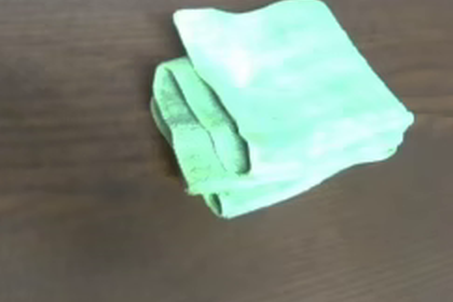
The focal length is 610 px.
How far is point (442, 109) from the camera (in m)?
0.471
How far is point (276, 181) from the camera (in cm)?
36.1
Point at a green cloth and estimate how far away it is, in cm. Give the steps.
Position in the image: (276, 110)
Opposite edges: (242, 16), (311, 185)
Size in the image = √((311 - 242)² + (185 - 16)²) = 183 px
True size ≈ 11.6 cm
Distance = focal length × true size / size in the image = 610 × 11.6 / 183 = 38.7 cm
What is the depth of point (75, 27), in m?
0.395
